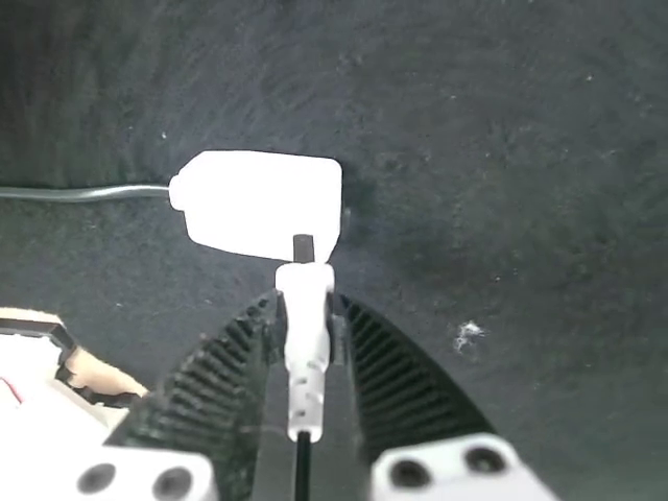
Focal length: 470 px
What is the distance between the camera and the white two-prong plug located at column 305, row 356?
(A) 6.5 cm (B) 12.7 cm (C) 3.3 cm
(B)
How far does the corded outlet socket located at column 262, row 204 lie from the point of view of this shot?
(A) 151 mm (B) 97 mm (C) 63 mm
(A)
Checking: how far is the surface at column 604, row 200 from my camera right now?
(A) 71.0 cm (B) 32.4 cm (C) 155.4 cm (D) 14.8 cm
(D)
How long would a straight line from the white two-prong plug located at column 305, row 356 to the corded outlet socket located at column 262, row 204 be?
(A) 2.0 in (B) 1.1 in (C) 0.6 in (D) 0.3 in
(A)
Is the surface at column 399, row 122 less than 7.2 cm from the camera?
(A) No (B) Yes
(A)
